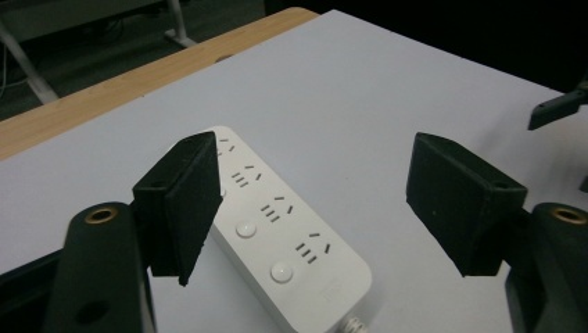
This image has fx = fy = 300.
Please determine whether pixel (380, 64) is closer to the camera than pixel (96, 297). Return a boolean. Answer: false
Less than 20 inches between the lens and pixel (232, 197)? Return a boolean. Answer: true
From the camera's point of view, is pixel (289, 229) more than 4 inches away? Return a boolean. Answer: true
